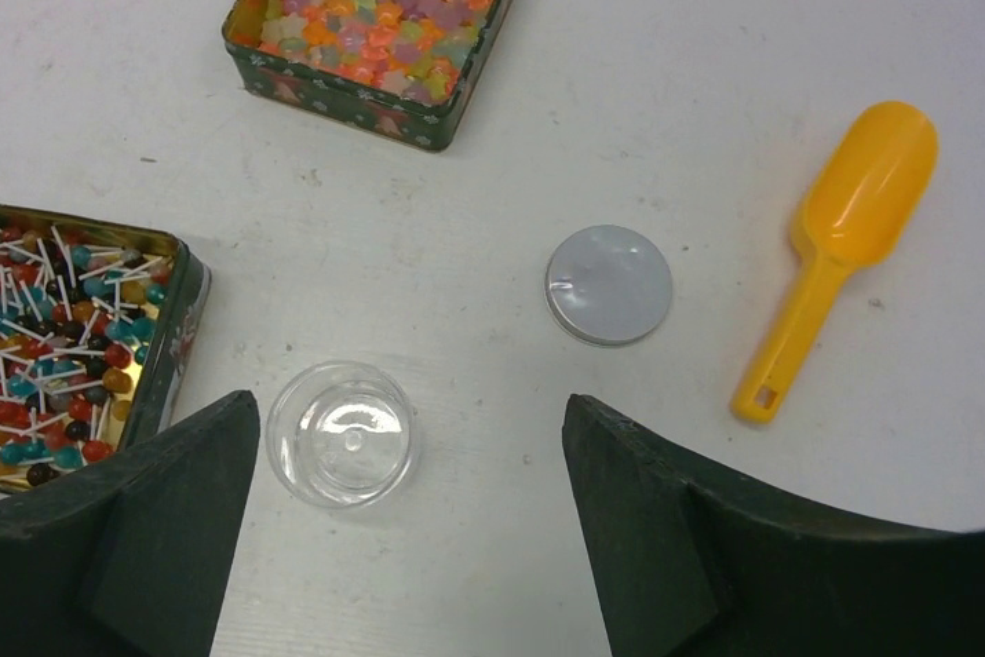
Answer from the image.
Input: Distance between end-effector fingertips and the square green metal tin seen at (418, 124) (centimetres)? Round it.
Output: Around 31 centimeters to the square green metal tin seen at (418, 124).
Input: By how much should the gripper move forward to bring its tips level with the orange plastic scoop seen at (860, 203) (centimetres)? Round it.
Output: 22 centimeters.
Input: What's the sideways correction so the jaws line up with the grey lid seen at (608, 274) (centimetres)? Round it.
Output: Around 13 centimeters to the right.
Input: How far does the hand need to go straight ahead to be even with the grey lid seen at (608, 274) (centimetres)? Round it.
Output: The grey lid seen at (608, 274): 20 centimeters.
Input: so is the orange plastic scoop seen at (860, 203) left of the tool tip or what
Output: no
